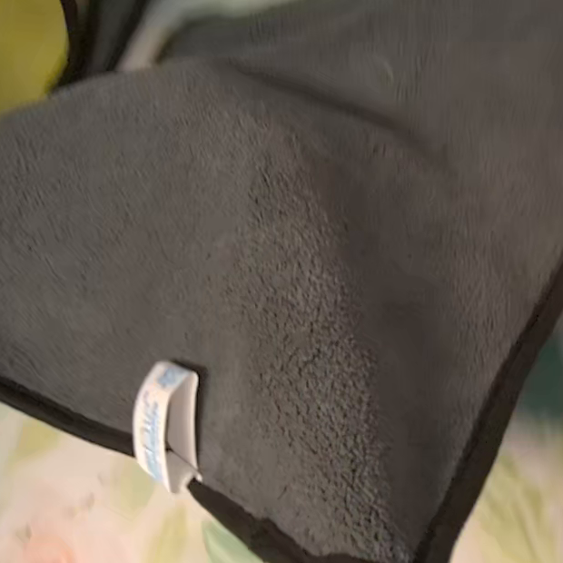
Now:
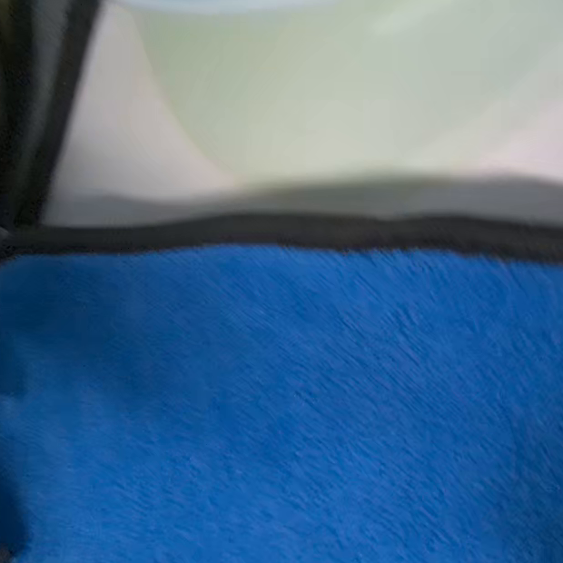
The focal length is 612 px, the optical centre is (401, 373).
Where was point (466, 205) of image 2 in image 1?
hidden
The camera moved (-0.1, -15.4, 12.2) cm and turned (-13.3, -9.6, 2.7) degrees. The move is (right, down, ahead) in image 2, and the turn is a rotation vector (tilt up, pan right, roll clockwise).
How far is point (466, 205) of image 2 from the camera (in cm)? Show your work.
Match in image 1: hidden, so can't triangulate
Depth ≈ 15.1 cm
